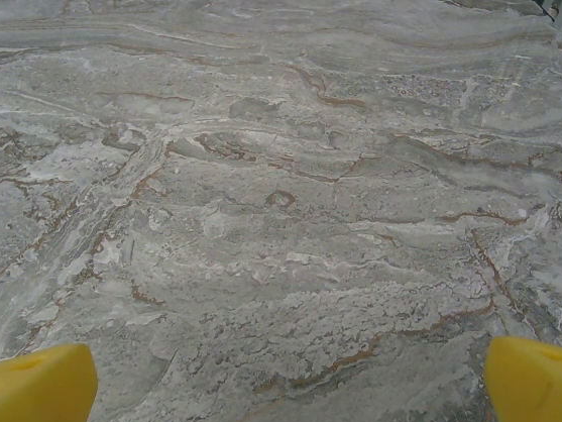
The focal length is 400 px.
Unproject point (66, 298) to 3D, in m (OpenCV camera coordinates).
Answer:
(-0.094, 0.038, 0.172)

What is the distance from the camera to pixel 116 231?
0.194m

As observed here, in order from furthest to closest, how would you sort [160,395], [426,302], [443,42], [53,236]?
[443,42] → [53,236] → [426,302] → [160,395]

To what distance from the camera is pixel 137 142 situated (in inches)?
9.21

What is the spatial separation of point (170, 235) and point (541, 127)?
0.755ft

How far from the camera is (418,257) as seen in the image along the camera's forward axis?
183 millimetres

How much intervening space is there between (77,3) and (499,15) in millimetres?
368

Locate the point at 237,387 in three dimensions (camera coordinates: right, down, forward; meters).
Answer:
(-0.016, 0.067, 0.149)

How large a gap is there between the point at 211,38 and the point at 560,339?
0.961 ft

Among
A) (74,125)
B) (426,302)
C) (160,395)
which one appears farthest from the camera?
(74,125)

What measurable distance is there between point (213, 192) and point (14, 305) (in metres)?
0.102

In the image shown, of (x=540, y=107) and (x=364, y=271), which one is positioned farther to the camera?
(x=540, y=107)

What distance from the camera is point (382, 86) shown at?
0.878 feet

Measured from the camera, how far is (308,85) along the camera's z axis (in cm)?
26.9

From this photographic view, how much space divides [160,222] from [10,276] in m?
0.070

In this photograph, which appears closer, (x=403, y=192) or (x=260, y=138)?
(x=403, y=192)

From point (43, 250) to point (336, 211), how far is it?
5.63 inches

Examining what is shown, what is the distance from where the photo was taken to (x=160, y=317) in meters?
0.167

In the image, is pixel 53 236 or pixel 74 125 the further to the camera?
pixel 74 125

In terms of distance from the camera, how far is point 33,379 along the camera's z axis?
2.94 inches

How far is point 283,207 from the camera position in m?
0.203

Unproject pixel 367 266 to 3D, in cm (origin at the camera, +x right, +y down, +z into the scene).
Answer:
(4.0, 2.5, 18.1)

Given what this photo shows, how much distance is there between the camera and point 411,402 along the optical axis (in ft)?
0.475
